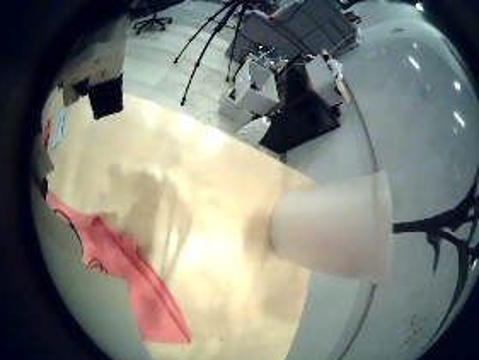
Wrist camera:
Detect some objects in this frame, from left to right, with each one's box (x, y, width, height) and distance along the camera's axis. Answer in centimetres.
white box: [235, 60, 45, 54], 106.2 cm
white plastic cup: [271, 171, 121, 111], 13.8 cm
white box: [305, 56, 39, 50], 60.4 cm

